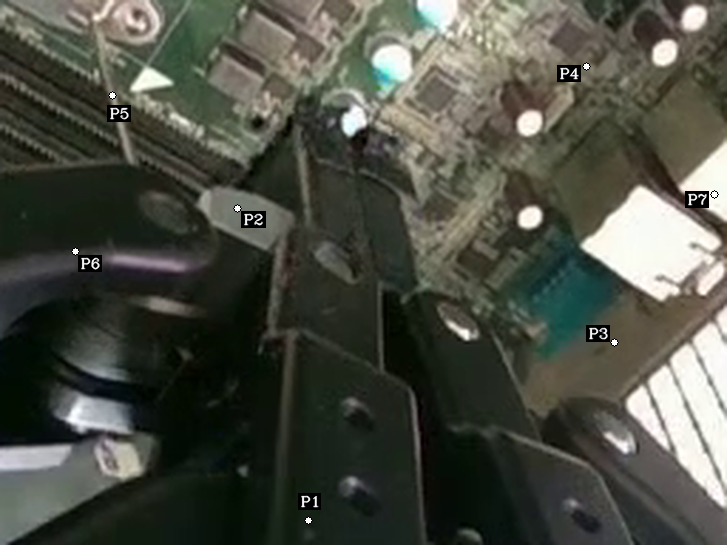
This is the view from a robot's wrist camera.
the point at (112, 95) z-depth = 220mm
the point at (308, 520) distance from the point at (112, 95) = 159mm
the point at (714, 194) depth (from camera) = 215mm
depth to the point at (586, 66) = 229mm
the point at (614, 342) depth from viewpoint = 239mm
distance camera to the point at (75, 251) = 97mm
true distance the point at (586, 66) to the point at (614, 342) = 57mm
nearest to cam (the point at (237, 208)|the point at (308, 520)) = the point at (308, 520)
